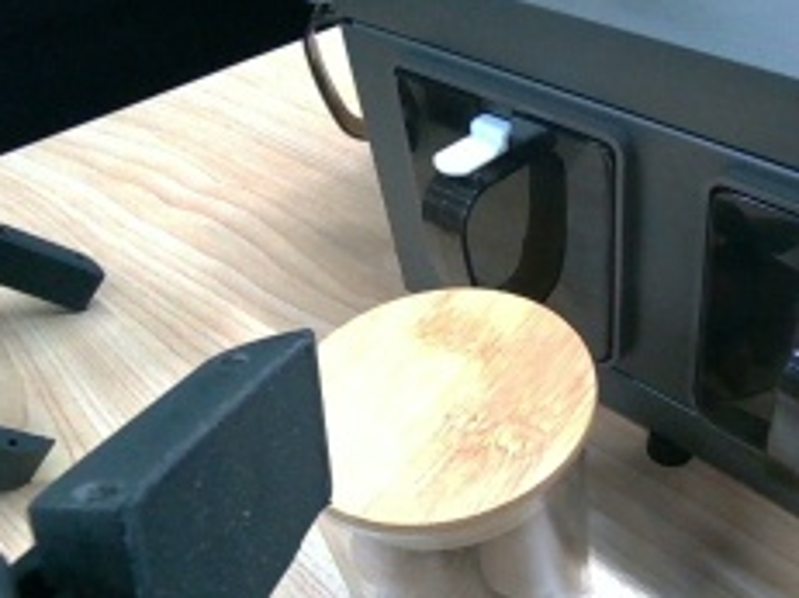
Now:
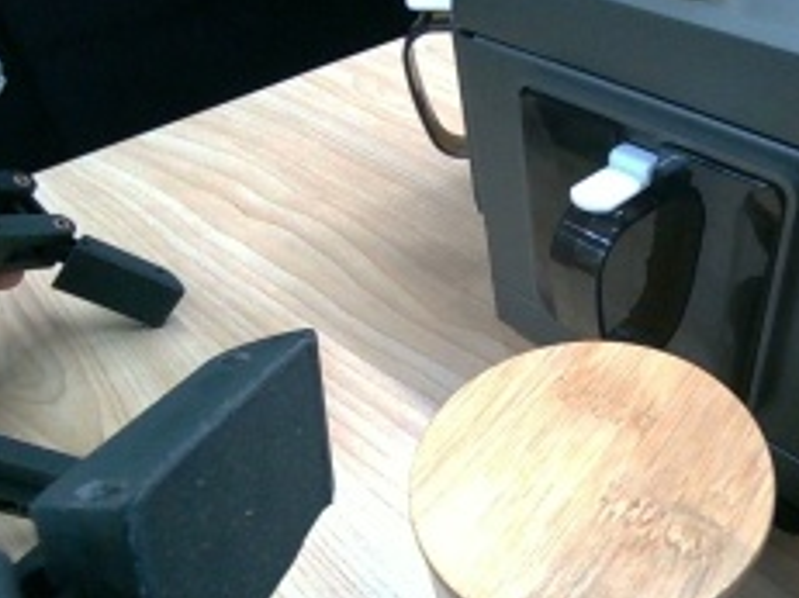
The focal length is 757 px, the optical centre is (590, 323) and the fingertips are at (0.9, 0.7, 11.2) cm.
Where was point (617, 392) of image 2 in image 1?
[469, 329]
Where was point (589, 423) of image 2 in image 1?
[442, 356]
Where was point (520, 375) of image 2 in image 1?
[386, 319]
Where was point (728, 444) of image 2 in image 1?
[560, 366]
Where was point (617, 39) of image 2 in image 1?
[474, 21]
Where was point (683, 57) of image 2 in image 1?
[527, 34]
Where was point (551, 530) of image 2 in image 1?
[400, 443]
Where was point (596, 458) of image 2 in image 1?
[445, 383]
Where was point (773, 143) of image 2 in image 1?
[603, 107]
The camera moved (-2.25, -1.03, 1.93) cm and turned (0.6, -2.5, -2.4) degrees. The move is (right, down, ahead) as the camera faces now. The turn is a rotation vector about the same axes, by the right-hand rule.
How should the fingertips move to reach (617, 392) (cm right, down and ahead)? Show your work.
Same point in image 1: (469, 329)
Lens distortion: small
With the camera's turn undone = (469, 329) rotated by (-0.6, 2.5, 2.4) degrees = (502, 333)
Shift in x = 502 - 617 = -115 px
Pixels from centre = 502 - 590 = -88 px
Depth = (focal length * move right - pixels from centre * move ahead) / shift = (757 * (-2.25) - (-88) * 1.93) / (-115) = (-1703.25 - (-169.84)) / (-115) = -1533.41 / (-115) = 13.3 cm
Right of the camera = (x - centre x) * depth / focal length = (617 - 590) * 13.3 / 757 = 0.5 cm
Down from the camera = (y - centre y) * depth / focal length = (392 - 323) * 13.3 / 757 = 1.2 cm
Offset = (right, down, depth) - fingertips = (0.5, 1.2, 13.3) - (0.9, 0.7, 11.2) = (-0.4, 0.5, 2.1) cm
Would the fingertips close on that exact spot? no
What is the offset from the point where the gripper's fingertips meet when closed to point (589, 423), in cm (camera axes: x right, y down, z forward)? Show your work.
Same point in image 1: (442, 356)
Lens distortion: small
With the camera's turn undone = (442, 356) rotated by (-0.6, 2.5, 2.4) degrees = (475, 358)
Shift in x = 475 - 589 = -114 px
Pixels from centre = 475 - 590 = -115 px
Depth = (focal length * move right - pixels from centre * move ahead) / shift = (757 * (-2.25) - (-115) * 1.93) / (-114) = (-1703.25 - (-221.95)) / (-114) = -1481.3 / (-114) = 13.0 cm
Right of the camera = (x - centre x) * depth / focal length = (589 - 590) * 13.0 / 757 = 0.0 cm
Down from the camera = (y - centre y) * depth / focal length = (423 - 323) * 13.0 / 757 = 1.7 cm
Offset = (right, down, depth) - fingertips = (0.0, 1.7, 13.0) - (0.9, 0.7, 11.2) = (-0.9, 1.0, 1.8) cm
Would the fingertips close on that exact spot? maybe
